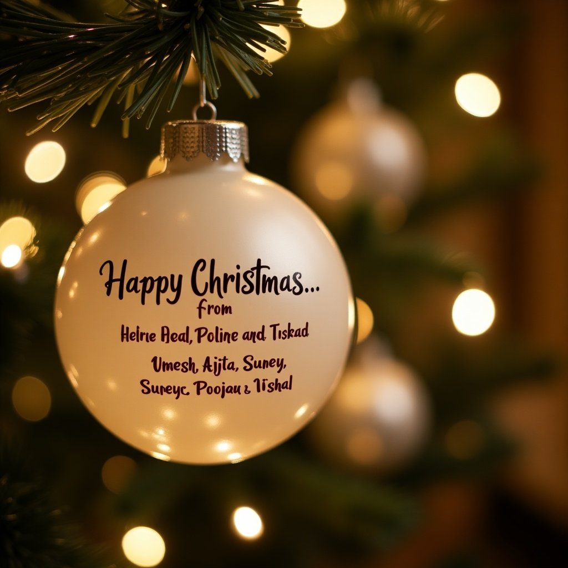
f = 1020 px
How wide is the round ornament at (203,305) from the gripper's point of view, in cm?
7.7 cm.
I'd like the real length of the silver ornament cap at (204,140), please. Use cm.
2.3 cm.
